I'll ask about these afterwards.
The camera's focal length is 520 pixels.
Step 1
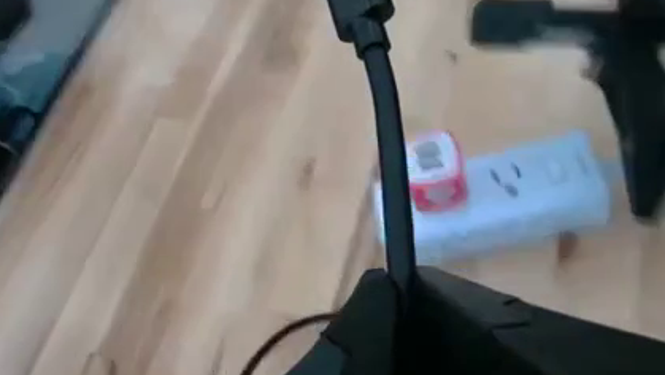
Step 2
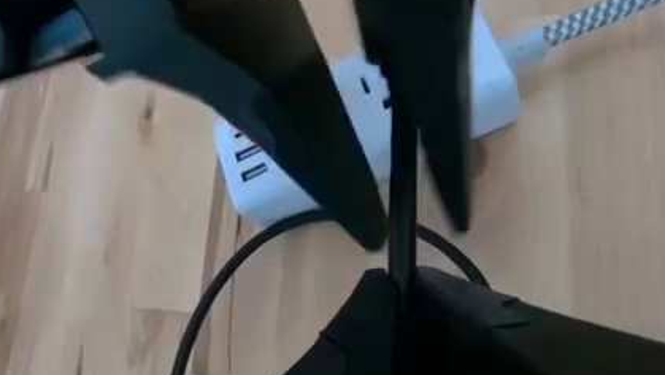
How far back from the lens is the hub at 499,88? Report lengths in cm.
~20.4 cm
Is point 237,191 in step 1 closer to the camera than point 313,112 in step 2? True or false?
false
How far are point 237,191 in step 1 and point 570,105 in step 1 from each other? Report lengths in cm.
~25.4 cm
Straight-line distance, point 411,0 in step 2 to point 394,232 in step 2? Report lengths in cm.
~4.4 cm
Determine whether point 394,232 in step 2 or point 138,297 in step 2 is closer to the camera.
point 394,232 in step 2
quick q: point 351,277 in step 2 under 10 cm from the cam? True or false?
false
